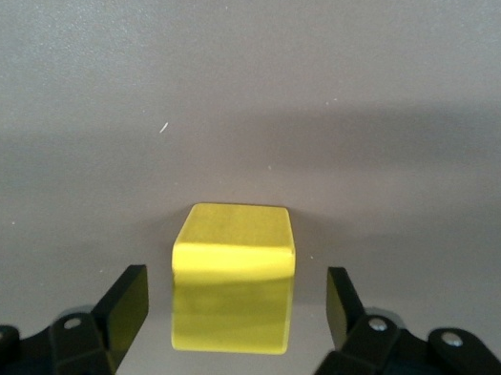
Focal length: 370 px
The yellow block: lateral and vertical shift needed to align the TCP in inches?
0.1 inches to the left, 0.8 inches up
Can you tell how far the yellow block is from the camera?
A: 5.9 inches
B: 4.2 inches
C: 3.0 inches
A
